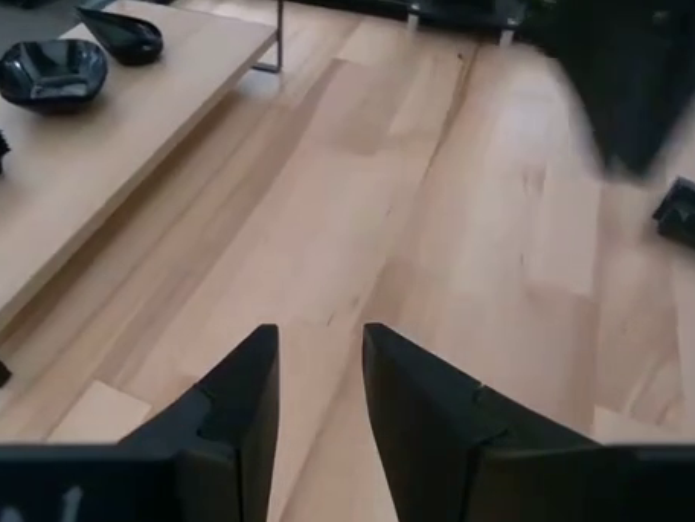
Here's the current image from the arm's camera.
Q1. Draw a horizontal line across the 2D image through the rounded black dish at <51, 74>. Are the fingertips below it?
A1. Yes.

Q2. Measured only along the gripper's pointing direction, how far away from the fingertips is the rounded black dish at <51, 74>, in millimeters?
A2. 327 mm along the approach axis.

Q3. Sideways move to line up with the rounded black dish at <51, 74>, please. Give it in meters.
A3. 0.196 m to the left, approximately.

